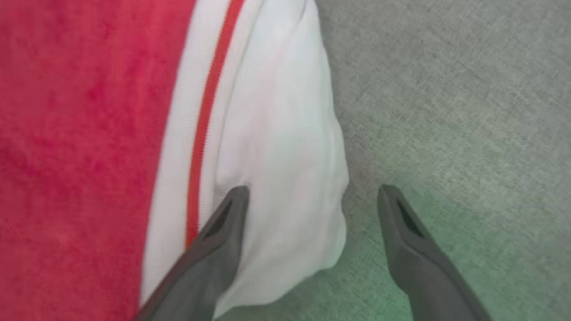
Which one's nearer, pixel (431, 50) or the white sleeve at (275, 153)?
the white sleeve at (275, 153)
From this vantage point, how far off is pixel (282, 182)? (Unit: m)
0.097 meters
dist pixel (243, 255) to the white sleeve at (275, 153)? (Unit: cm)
3.2 centimeters
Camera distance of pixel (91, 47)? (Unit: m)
0.112 meters
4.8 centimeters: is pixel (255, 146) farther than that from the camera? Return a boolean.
true
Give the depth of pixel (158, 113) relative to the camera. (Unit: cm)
10.7 centimeters
